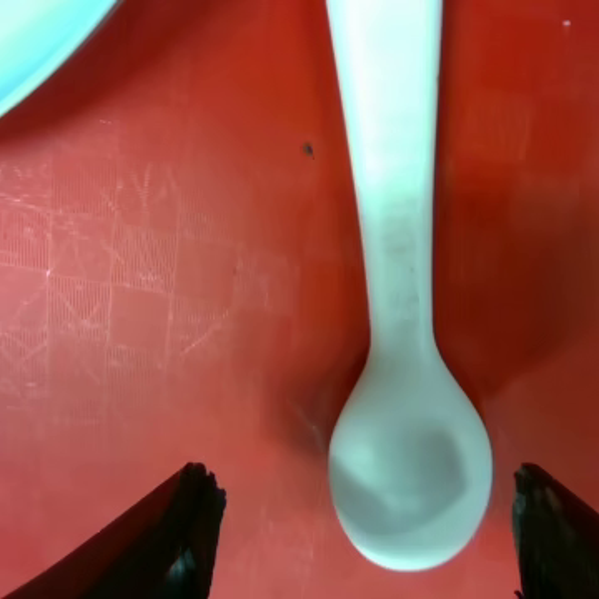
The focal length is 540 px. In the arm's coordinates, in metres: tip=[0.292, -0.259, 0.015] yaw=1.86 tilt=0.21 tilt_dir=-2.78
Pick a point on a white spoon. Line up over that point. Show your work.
White spoon: at (408, 446)
Going straight down, the gripper lands at: (363, 449)
Offset right in the image ~ 0.009 m
Offset up in the image ~ 0.000 m
Image right, in the arm's axes = (cos(yaw), sin(yaw)) = (cos(1.86), sin(1.86)) = (-0.285, 0.958)
Image up, in the arm's axes = (-sin(yaw), cos(yaw)) = (-0.958, -0.285)
Move = offset right * image right + offset up * image up = 0.009 * (-0.285, 0.958) + 0.000 * (-0.958, -0.285) = (-0.003, 0.009) m
Target = tip + move = (0.292, -0.259) + (-0.003, 0.009) = (0.289, -0.250) m
Distance to move = sqrt((-0.003)**2 + 0.009**2) = 0.009 m
Lined up before the move (within 0.02 m)? 0.009 < 0.02, so yes
